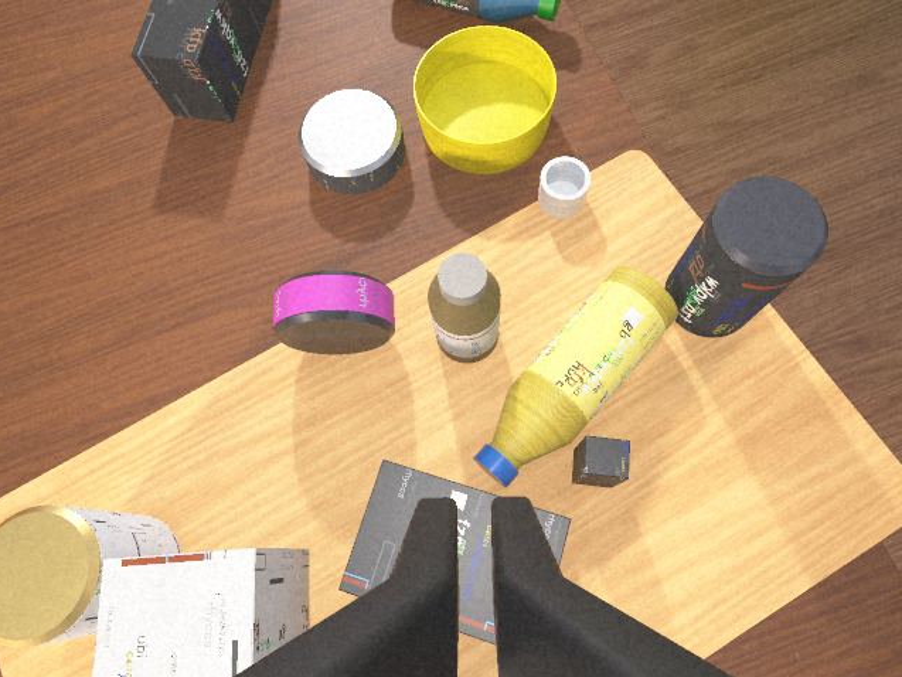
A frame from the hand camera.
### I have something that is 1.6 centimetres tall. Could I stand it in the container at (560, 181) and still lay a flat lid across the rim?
yes

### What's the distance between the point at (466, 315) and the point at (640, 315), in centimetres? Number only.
12.2

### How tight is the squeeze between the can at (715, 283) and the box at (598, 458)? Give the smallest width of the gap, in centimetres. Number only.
11.0

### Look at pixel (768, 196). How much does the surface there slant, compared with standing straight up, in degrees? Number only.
90

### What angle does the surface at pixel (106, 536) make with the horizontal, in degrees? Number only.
90

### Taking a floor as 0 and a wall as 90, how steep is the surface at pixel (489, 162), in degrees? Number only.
86

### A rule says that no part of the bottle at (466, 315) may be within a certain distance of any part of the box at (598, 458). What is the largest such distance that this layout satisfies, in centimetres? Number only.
9.3

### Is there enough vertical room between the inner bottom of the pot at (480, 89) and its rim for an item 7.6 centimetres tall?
no

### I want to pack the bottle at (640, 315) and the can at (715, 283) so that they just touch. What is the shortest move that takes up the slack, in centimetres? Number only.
0.9

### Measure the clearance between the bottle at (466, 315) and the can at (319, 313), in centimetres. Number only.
2.7

